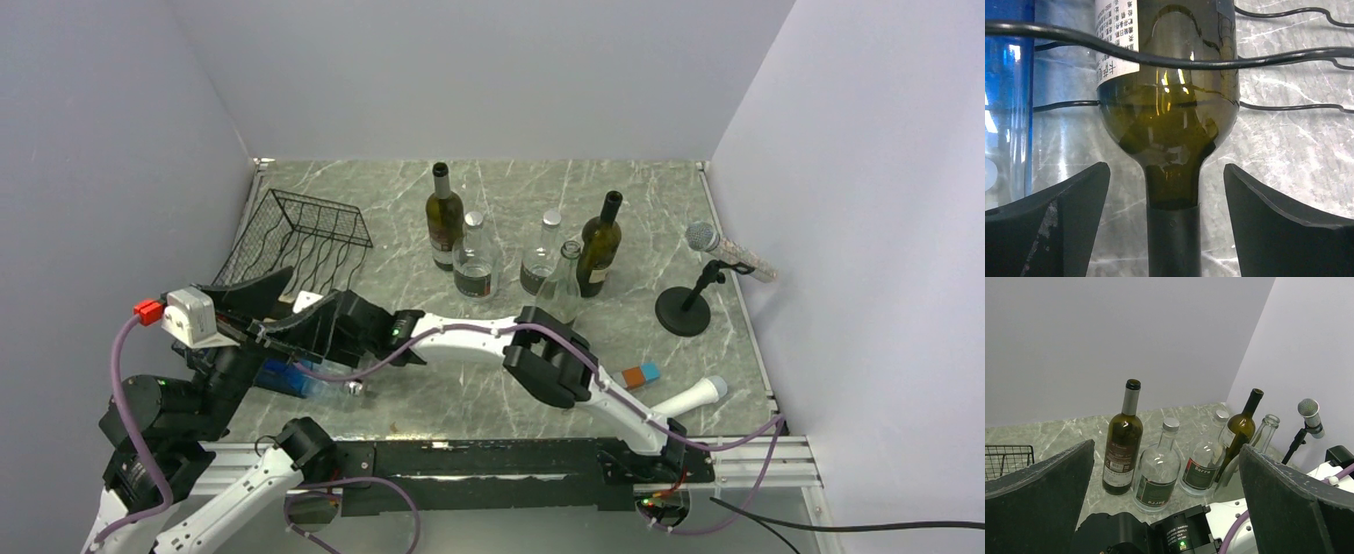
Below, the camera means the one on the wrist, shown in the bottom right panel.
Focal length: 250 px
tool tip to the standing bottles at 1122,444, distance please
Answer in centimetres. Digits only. 38.7
